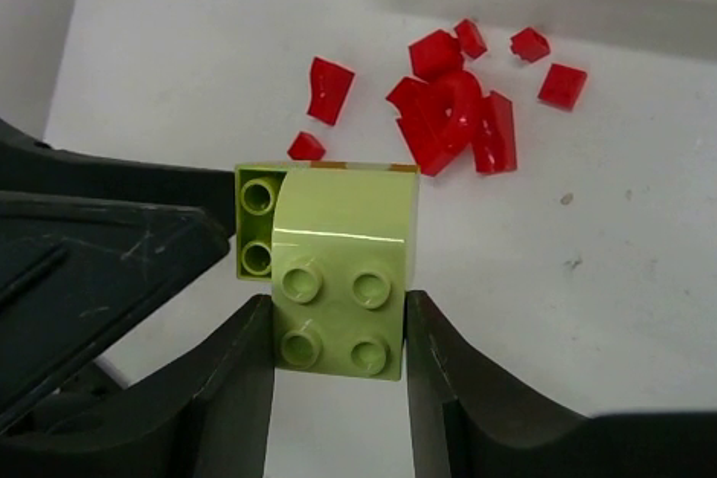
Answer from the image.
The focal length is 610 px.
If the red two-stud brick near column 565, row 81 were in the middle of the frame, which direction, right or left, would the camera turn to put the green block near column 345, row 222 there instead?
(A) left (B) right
A
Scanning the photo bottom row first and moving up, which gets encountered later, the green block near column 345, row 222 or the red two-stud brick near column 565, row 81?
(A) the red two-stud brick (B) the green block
A
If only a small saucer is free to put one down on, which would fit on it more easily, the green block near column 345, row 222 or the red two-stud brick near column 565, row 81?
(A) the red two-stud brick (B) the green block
A
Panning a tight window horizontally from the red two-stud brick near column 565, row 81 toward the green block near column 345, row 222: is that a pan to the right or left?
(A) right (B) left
B
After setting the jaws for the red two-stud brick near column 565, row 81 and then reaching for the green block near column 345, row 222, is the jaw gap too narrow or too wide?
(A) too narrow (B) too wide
A
